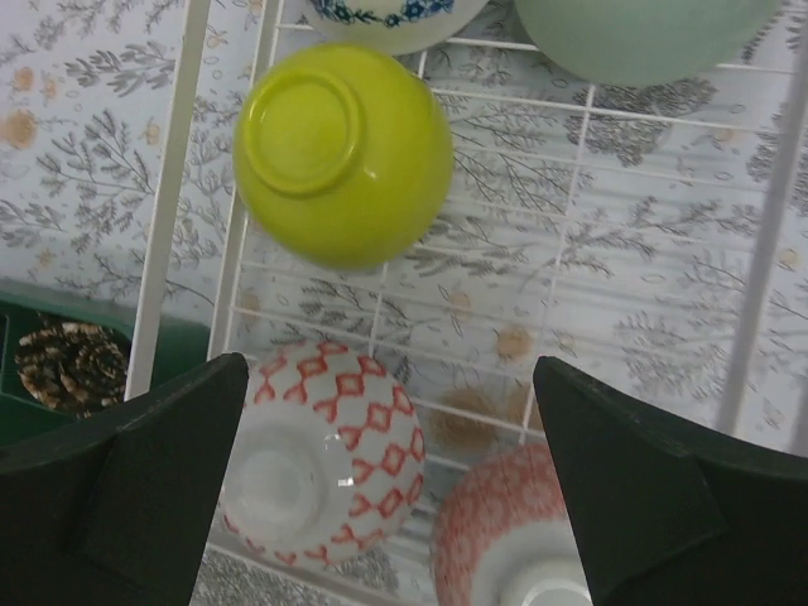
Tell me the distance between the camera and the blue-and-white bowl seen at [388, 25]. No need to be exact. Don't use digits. twenty-three centimetres
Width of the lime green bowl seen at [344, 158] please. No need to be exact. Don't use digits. ten centimetres
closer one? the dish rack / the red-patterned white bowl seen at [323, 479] the red-patterned white bowl
